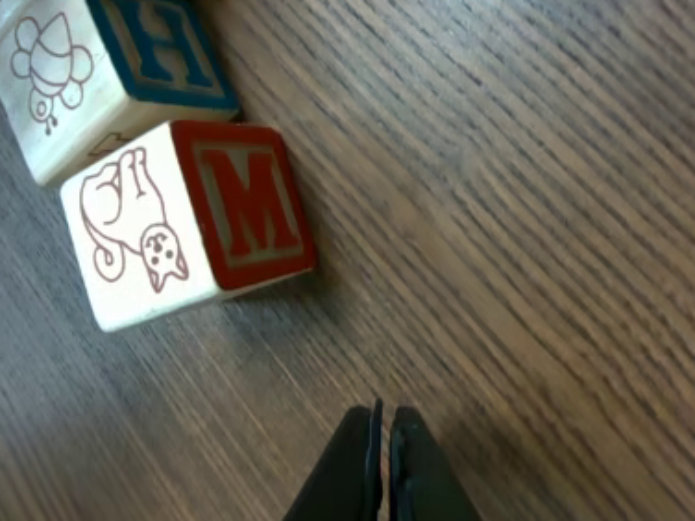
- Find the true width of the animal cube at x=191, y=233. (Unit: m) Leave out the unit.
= 0.029
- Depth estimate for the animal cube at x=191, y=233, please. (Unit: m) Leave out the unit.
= 0.095
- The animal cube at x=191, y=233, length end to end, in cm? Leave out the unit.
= 4.1
